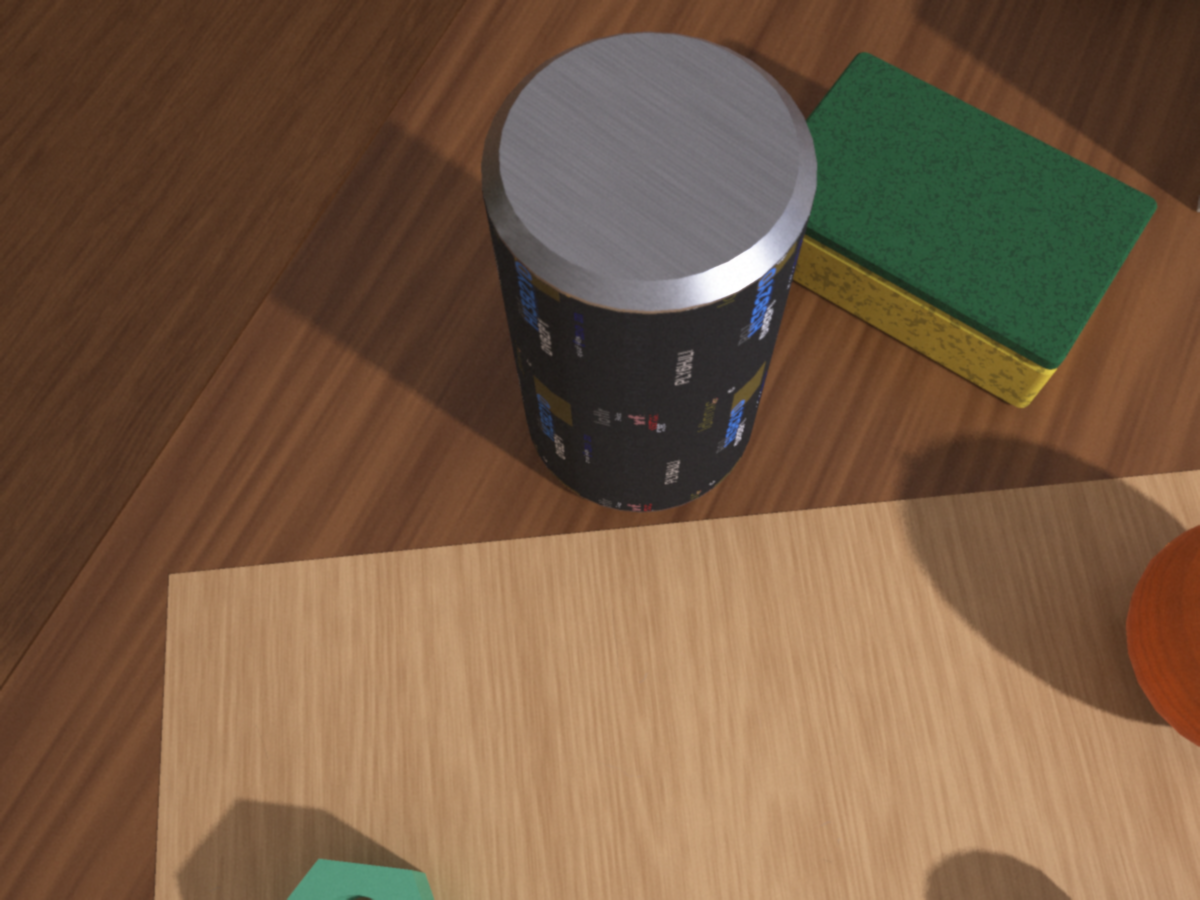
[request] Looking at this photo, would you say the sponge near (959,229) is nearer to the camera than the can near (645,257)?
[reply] no
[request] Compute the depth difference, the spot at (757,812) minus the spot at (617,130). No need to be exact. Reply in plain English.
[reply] Estimated 3 in.
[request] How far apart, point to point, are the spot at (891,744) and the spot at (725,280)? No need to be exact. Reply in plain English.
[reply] roughly 6 in
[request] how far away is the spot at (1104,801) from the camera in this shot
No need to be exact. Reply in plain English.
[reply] Maybe 11 in.
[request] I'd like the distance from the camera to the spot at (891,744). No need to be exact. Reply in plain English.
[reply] I'd estimate 12 in.
